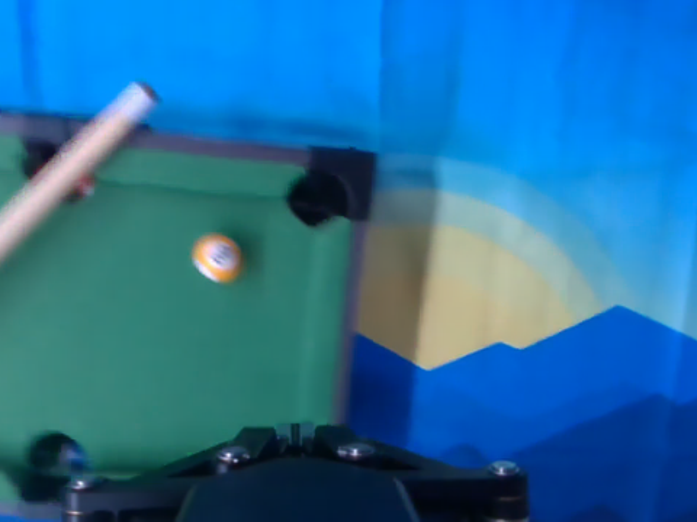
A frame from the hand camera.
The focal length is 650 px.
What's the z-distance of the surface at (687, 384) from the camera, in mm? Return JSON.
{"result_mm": 510}
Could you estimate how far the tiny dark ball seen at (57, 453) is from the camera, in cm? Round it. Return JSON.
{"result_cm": 41}
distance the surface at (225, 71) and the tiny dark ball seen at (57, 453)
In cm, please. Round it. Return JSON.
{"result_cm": 26}
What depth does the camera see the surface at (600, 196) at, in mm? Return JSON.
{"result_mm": 467}
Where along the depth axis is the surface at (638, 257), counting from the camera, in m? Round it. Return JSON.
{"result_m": 0.48}
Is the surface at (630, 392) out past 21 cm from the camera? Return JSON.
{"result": true}
